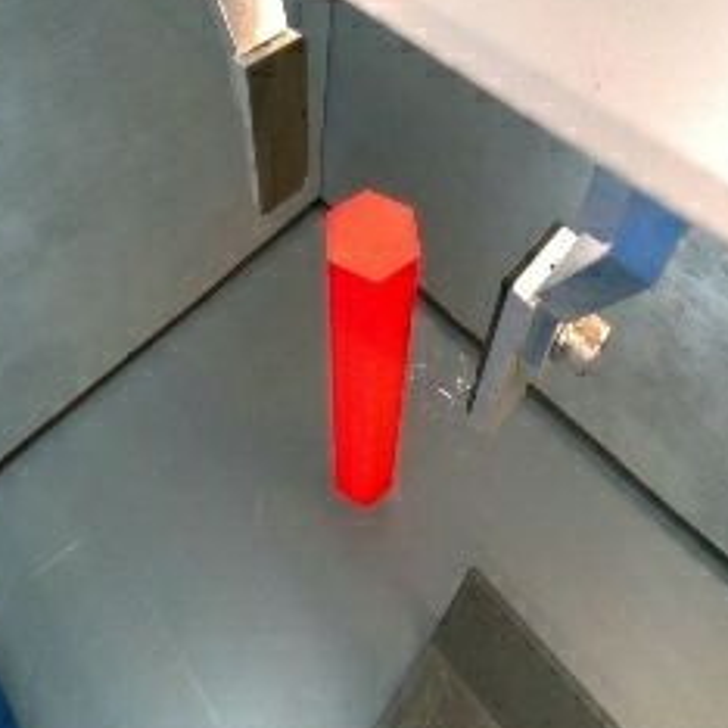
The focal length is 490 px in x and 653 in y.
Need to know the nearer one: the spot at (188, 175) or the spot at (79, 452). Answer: The spot at (79, 452), it seems.
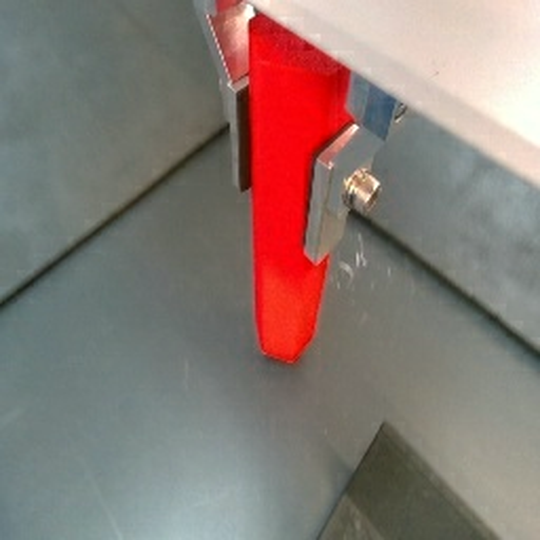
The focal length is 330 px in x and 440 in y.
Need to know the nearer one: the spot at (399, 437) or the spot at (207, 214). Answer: The spot at (399, 437), it seems.
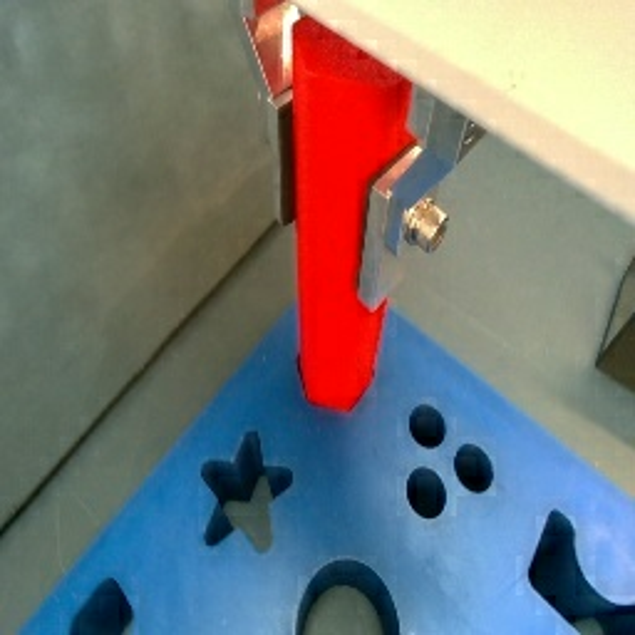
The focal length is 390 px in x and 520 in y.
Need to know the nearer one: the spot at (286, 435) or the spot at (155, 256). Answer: The spot at (286, 435), it seems.
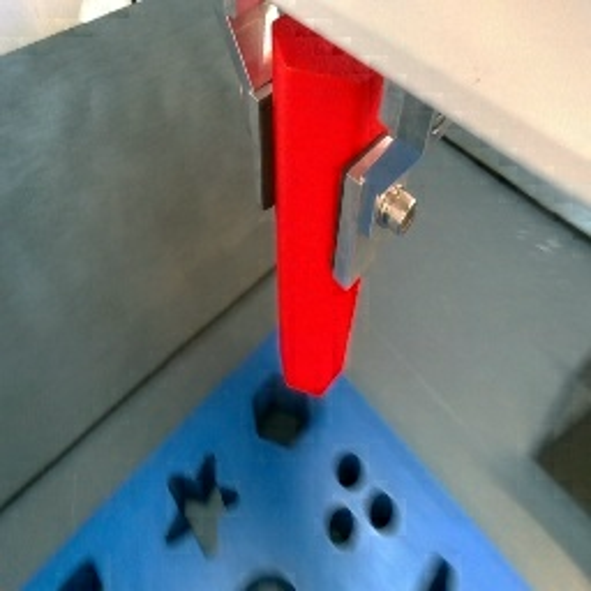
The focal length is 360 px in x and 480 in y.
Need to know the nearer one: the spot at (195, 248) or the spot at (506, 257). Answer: The spot at (195, 248), it seems.
